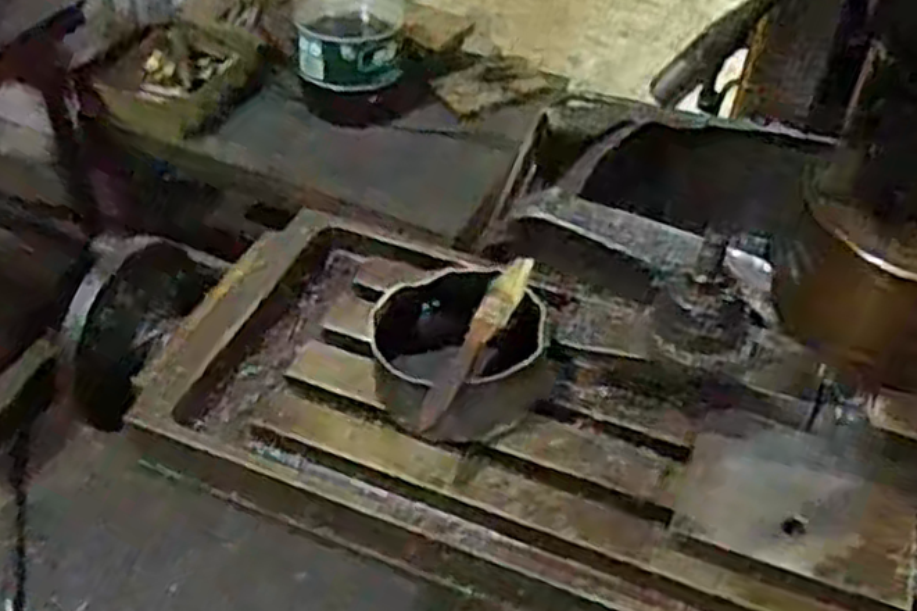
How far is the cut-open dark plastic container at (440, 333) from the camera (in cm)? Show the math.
Opposite edges: (369, 347), (549, 347)
Physical size ≈ 11.7 cm
Size in pixels = 549 − 369 = 180 px
Focal length ≈ 960 px
Depth = focal length × physical size ÷ size in pixels = 960 × 11.7 ÷ 180 = 62.4 cm
